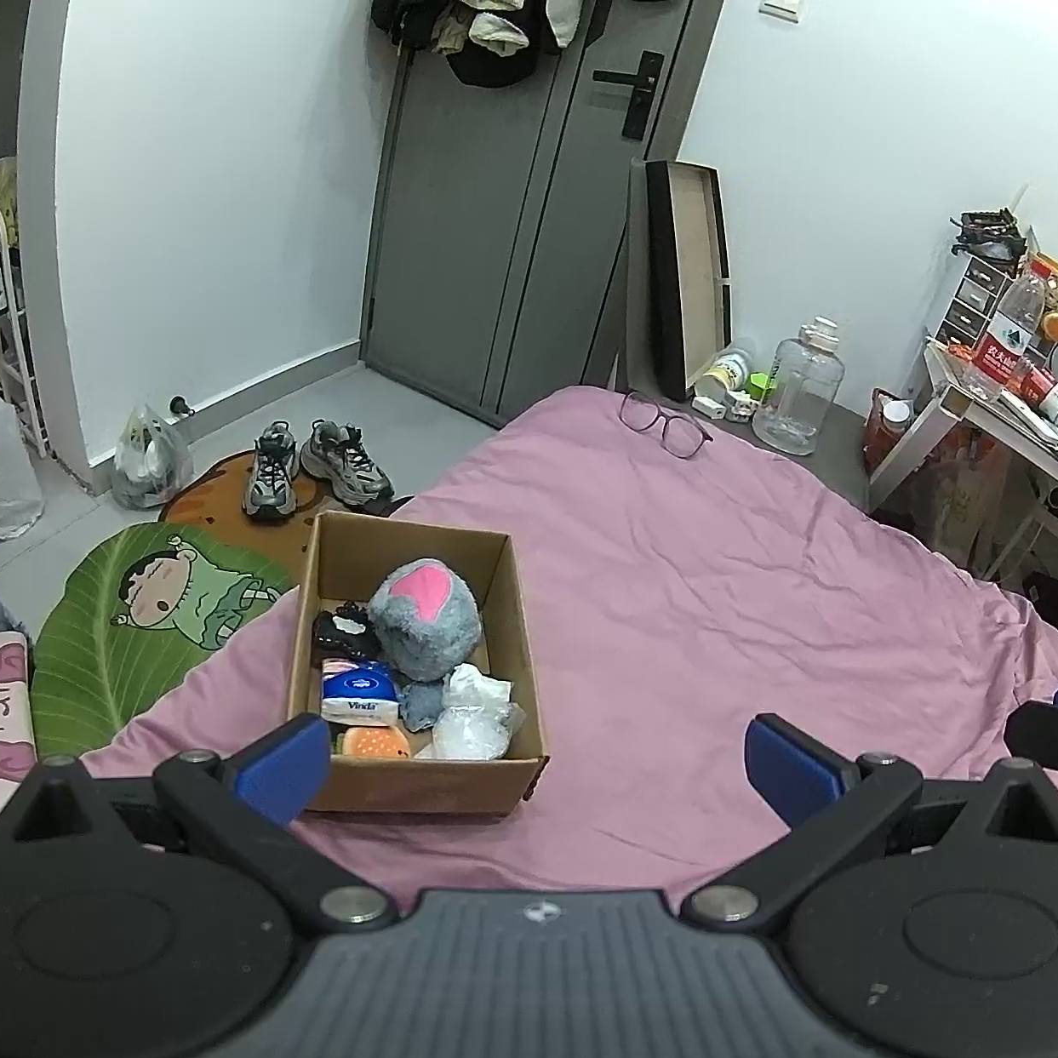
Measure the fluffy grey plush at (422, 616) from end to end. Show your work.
Physical size ≈ 8.5 cm
Edges: (390, 575), (459, 663)
Size in the image = √((459 − 390)² + (663 − 575)²) = 112 px
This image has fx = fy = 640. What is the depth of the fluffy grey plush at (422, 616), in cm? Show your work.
Distance = focal length × physical size / size in the image = 640 × 8.5 / 112 = 48.6 cm
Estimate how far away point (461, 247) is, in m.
1.48
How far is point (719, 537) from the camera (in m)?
0.71
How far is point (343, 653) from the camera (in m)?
0.46
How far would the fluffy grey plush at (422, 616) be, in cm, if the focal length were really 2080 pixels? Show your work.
Distance = focal length × physical size / size in the image = 2080 × 8.5 / 112 = 157.9 cm
